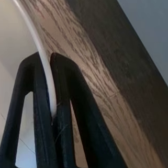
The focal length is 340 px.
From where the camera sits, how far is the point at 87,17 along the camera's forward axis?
0.658 m

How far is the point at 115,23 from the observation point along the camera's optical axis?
0.669m

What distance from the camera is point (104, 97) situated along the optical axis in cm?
66.8

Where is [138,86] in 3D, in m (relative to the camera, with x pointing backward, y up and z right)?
(-0.682, -0.005, 0.101)

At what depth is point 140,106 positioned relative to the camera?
68.4 centimetres

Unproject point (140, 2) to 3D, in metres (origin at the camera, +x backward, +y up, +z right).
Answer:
(-0.486, 0.113, 0.075)

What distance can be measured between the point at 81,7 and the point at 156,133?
0.284m

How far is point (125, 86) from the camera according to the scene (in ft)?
2.220

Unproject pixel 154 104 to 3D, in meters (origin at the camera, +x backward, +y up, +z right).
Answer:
(-0.690, -0.040, 0.131)

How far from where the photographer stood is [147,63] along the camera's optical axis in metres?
0.683

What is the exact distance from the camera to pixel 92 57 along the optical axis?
66.2 centimetres

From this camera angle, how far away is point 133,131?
2.242ft

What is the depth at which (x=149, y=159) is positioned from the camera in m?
0.693
